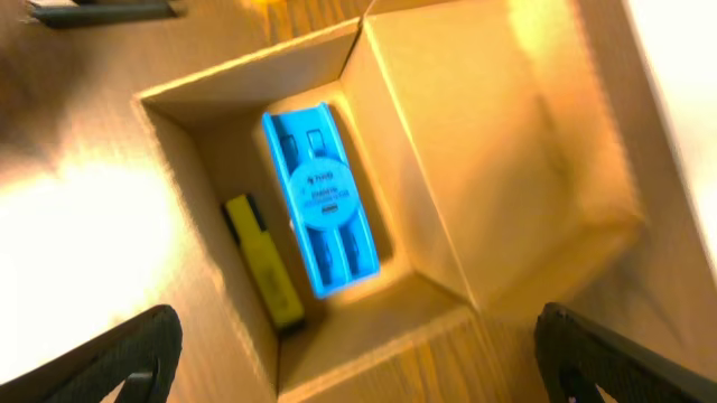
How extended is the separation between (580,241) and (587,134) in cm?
7.6

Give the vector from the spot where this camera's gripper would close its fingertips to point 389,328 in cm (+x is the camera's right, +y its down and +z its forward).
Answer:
(2.3, 5.1, 14.6)

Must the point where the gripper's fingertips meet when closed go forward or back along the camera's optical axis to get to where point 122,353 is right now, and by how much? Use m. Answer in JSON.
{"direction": "back", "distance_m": 0.022}

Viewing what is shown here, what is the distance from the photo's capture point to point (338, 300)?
315 millimetres

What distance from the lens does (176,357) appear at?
0.095 meters

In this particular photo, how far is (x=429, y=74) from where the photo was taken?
0.766 ft

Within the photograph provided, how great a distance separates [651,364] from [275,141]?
24.7 cm

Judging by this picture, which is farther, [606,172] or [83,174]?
[83,174]

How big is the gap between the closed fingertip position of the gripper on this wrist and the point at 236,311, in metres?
0.133

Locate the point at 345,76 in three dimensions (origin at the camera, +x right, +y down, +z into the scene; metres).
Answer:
(-0.008, -0.099, 0.292)

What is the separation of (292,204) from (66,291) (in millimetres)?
189

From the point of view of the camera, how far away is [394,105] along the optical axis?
8.85 inches

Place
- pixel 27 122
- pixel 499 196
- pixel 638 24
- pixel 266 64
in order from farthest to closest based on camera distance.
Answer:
pixel 638 24 → pixel 27 122 → pixel 499 196 → pixel 266 64

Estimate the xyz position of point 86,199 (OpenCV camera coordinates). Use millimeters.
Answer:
(-207, 0, 277)

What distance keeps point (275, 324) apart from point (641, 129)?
1.326 ft

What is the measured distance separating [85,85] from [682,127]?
542 mm

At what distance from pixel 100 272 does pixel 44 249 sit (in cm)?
4.3

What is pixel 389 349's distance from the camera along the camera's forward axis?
0.221 m

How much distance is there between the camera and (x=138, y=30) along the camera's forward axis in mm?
281

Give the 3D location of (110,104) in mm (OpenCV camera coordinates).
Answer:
(-189, -74, 279)

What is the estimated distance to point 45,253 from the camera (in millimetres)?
273

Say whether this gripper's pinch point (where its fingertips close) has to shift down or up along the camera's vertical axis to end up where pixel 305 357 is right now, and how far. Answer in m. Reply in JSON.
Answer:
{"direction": "down", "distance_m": 0.073}

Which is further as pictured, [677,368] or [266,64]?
[266,64]

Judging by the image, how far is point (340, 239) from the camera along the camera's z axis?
0.271 meters

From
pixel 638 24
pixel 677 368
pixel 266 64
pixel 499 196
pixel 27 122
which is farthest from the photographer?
pixel 638 24

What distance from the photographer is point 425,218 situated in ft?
0.823

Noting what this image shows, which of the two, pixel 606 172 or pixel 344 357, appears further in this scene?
pixel 606 172
